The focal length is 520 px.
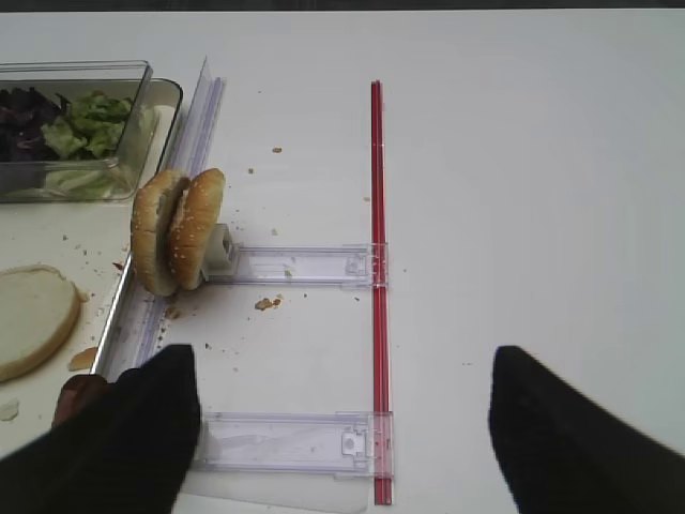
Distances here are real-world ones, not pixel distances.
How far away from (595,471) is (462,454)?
0.270m

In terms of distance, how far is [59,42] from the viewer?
1.980ft

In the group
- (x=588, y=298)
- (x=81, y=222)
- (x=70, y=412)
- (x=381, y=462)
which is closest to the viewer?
(x=70, y=412)

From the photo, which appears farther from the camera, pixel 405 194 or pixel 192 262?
pixel 405 194

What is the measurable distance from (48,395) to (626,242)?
1.430 ft

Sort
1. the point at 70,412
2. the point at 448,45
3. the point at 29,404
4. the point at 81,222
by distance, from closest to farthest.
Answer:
1. the point at 70,412
2. the point at 29,404
3. the point at 81,222
4. the point at 448,45

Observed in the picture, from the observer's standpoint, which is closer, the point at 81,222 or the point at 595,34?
the point at 81,222

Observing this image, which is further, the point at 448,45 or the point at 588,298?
the point at 448,45

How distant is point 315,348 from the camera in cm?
36.7

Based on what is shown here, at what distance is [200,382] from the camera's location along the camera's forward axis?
354mm

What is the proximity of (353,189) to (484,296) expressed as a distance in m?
0.146

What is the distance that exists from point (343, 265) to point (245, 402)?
4.95 inches

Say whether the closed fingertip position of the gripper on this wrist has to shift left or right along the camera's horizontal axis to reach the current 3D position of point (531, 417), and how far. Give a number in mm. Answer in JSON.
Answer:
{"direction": "right", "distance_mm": 34}

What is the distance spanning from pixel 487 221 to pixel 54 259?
349mm

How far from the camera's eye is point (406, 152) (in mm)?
485

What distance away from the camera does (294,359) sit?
0.363m

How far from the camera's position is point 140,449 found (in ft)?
0.296

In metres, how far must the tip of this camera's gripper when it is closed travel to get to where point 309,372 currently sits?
0.245

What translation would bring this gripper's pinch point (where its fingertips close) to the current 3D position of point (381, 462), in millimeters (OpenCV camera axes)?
(22, 102, 201)

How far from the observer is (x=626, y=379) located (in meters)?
0.350

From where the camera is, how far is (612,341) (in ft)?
1.202

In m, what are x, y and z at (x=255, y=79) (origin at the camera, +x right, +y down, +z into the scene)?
(-0.096, -0.171, 0.555)

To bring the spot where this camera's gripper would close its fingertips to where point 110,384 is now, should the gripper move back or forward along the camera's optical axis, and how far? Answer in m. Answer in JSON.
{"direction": "forward", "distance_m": 0.179}

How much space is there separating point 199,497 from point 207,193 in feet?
0.612

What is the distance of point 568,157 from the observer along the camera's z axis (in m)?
0.475

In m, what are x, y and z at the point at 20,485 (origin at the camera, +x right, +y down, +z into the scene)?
(-0.041, 0.031, 0.066)

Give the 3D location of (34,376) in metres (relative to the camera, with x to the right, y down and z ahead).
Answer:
(-0.210, 0.092, 0.356)
